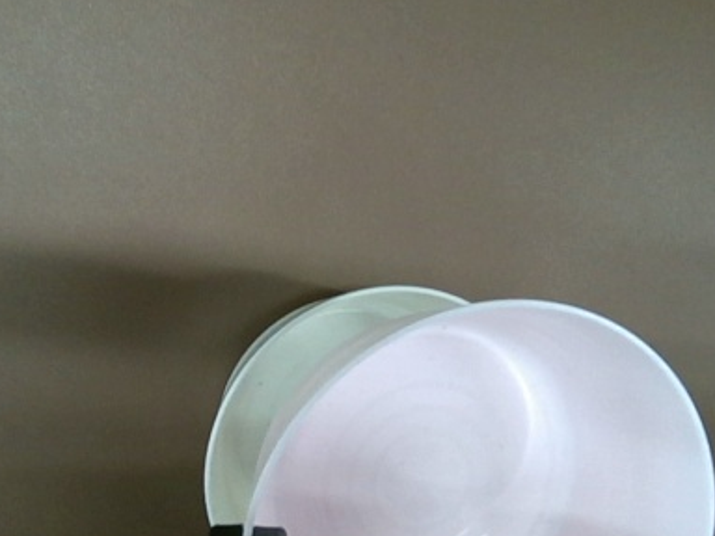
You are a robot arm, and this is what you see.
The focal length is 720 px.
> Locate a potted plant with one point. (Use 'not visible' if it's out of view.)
not visible
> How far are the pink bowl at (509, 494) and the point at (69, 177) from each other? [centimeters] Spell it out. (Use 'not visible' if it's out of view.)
Seventeen centimetres.
